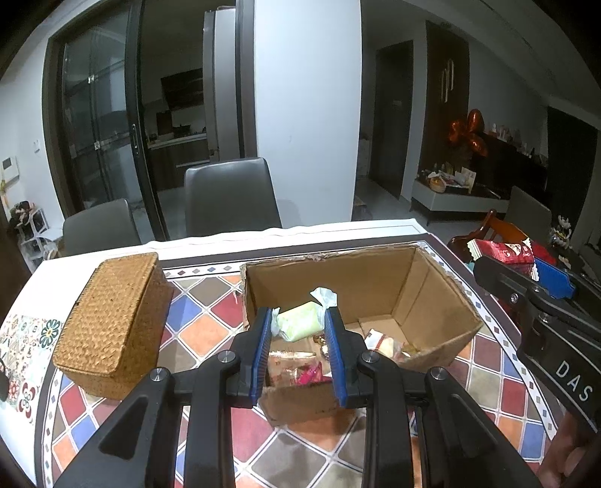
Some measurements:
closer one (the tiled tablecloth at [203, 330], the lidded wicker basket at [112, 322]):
lidded wicker basket
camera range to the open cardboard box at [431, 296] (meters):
0.26
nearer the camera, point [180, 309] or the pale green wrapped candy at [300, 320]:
pale green wrapped candy at [300, 320]
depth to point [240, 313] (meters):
0.38
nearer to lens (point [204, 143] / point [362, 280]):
point [362, 280]
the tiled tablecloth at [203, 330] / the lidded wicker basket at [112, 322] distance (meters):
0.16
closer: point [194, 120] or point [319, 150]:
point [319, 150]
